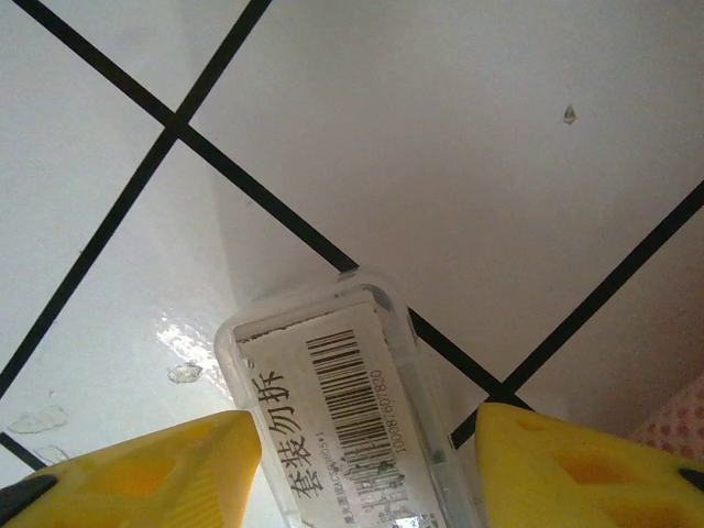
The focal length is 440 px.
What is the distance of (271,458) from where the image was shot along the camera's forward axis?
0.309 ft

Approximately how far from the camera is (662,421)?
9.9 cm

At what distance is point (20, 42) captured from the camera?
10.0 centimetres

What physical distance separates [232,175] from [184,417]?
6.4 centimetres

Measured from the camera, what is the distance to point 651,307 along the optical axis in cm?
9.6

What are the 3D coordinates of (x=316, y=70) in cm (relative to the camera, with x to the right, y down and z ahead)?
(-0.8, -4.3, 9.5)

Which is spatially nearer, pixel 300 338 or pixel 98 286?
pixel 300 338

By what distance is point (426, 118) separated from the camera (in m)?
0.094

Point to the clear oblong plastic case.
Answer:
(352, 418)

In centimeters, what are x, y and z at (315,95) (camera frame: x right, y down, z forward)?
(-0.8, -3.8, 9.6)

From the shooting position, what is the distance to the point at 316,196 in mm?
100

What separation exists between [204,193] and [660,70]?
0.334 ft

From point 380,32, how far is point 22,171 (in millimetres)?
92

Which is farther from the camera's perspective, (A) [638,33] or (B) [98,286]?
(B) [98,286]

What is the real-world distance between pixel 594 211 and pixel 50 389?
14.3cm

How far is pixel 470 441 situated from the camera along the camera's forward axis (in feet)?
0.349

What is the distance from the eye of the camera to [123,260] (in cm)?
10.7
